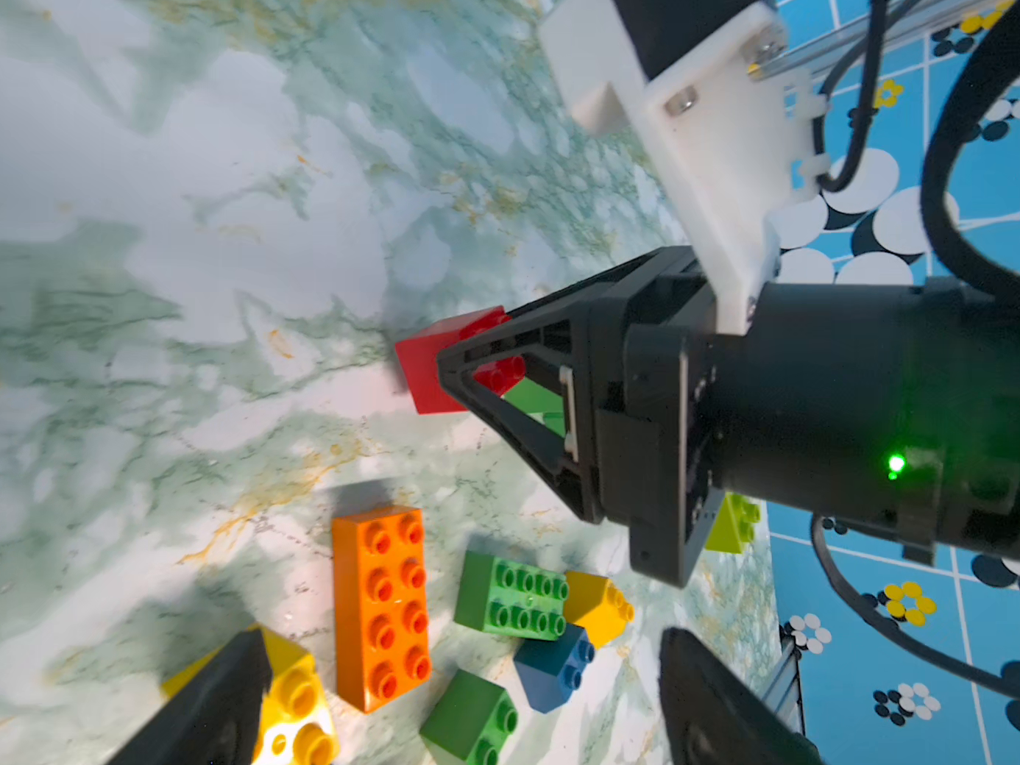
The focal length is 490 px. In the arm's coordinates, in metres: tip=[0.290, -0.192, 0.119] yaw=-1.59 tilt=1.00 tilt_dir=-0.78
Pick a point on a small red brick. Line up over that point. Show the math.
Small red brick: at (426, 369)
Going straight down, the gripper lands at: (220, 581)
Gap right in the image: about 0.068 m
Gap up in the image: about 0.074 m
Image right, in the arm's axes = (cos(yaw), sin(yaw)) = (cos(-1.59), sin(-1.59)) = (-0.019, -1.000)
Image up, in the arm's axes = (-sin(yaw), cos(yaw)) = (1.000, -0.019)
Move = gap right * image right + gap up * image up = 0.068 * (-0.019, -1.000) + 0.074 * (1.000, -0.019) = (0.073, -0.069) m
Target = tip + move = (0.290, -0.192) + (0.073, -0.069) = (0.363, -0.261) m
Length of the move = sqrt(0.073^2 + (-0.069)^2) = 0.100 m
Lined up before the move (within 0.02 m)? 0.100 >= 0.02, so no
